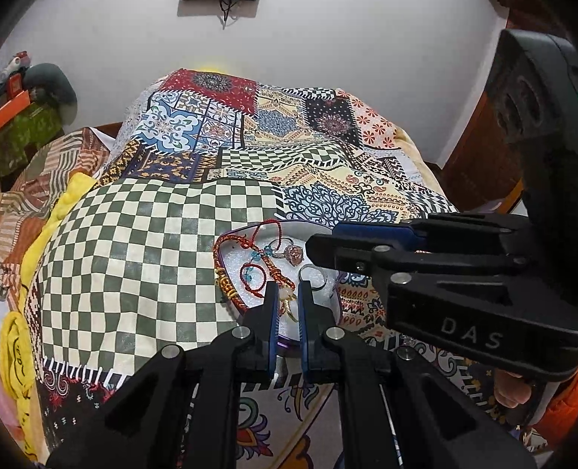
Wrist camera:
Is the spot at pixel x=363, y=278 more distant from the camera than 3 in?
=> yes
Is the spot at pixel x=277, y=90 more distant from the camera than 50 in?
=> no
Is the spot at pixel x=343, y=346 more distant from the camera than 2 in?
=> yes
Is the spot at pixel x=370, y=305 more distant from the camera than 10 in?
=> no
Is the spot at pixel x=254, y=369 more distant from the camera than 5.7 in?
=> no
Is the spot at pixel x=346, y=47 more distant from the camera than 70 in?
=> no
